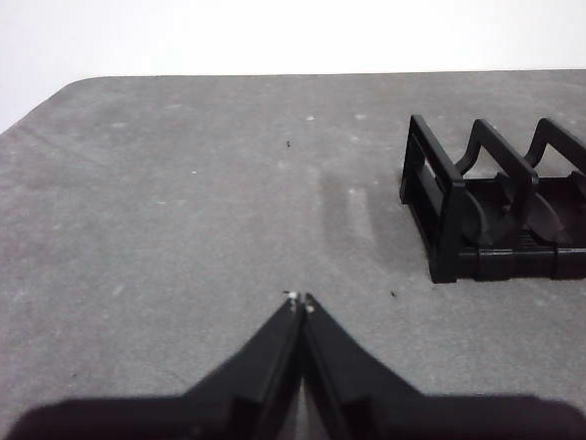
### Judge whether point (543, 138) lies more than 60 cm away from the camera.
Nope.

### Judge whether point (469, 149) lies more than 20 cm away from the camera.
Yep.

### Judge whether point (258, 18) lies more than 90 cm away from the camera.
Nope.

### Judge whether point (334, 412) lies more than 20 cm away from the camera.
Nope.

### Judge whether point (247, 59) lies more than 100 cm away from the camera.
Nope.

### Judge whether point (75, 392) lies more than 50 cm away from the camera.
Nope.

